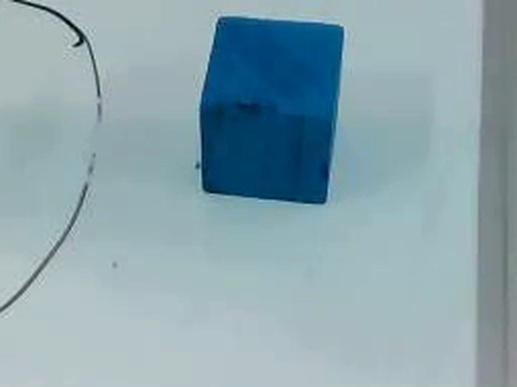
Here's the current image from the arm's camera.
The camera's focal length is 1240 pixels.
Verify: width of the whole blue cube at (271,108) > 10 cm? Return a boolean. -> false
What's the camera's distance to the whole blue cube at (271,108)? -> around 44.1 cm
